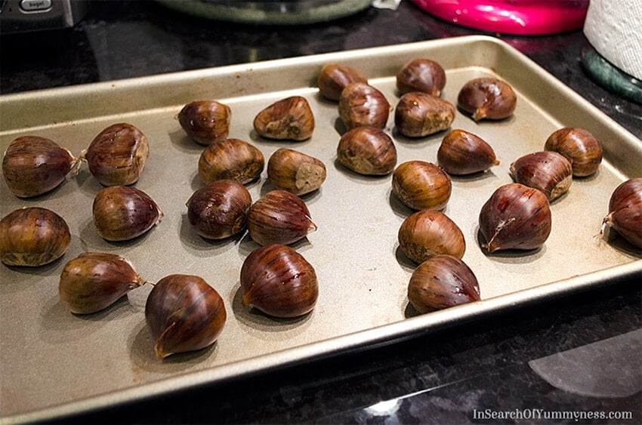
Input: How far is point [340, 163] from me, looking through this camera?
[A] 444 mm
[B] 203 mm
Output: [A]
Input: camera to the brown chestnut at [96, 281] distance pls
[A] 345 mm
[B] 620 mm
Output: [A]
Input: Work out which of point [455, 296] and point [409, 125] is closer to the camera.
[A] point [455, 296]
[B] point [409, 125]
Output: [A]
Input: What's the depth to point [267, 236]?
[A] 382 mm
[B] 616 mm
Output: [A]
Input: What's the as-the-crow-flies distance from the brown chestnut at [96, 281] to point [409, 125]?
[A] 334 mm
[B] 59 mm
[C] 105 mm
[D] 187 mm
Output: [D]
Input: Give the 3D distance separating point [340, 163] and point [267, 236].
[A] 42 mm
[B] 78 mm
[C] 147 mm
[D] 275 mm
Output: [B]
